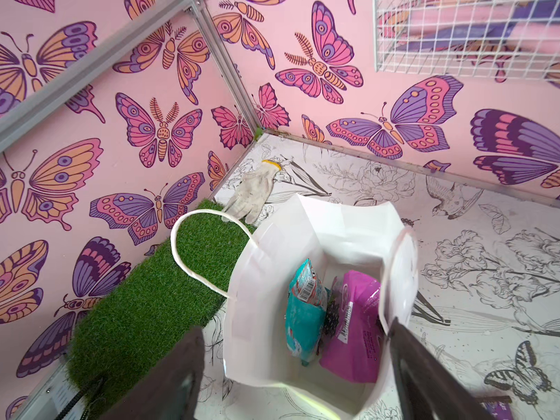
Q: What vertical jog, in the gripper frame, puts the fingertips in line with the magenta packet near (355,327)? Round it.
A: The TCP, moving up or down in the gripper frame to center on the magenta packet near (355,327), needs to go 18 centimeters down.
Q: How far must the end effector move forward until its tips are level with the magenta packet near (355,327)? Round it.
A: The along-axis distance from the fingertips to the magenta packet near (355,327) works out to 15 centimeters.
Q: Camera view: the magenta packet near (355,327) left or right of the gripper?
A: The magenta packet near (355,327) lies to the gripper's right.
